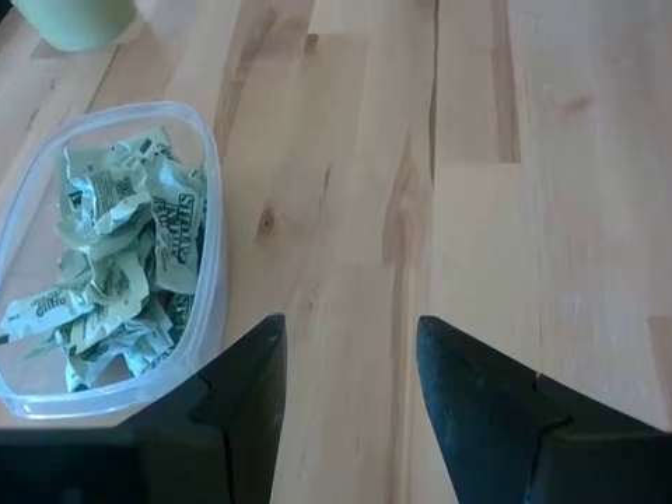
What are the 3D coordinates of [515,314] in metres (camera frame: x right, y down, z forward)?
(0.077, 0.027, 0.199)

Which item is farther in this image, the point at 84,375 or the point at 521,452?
the point at 84,375

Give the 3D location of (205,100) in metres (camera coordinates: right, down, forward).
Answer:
(-0.085, -0.098, 0.288)

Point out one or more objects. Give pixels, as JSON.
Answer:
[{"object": "clear tub", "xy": [2, 378]}]

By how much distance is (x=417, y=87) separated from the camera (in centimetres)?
27.3

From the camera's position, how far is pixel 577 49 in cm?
27.5

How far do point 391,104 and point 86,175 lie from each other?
170 millimetres

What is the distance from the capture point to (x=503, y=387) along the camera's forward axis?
0.071 meters

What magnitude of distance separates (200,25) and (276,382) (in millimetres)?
321

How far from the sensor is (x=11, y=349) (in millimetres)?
167

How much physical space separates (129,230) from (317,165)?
10.8 centimetres

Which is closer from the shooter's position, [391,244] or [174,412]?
[174,412]

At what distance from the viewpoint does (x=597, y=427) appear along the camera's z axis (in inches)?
2.34

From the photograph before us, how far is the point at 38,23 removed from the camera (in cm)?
31.3

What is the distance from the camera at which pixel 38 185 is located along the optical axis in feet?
0.876

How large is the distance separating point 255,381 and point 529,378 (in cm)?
4.4

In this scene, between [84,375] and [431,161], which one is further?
[431,161]

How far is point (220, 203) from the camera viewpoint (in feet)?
0.620
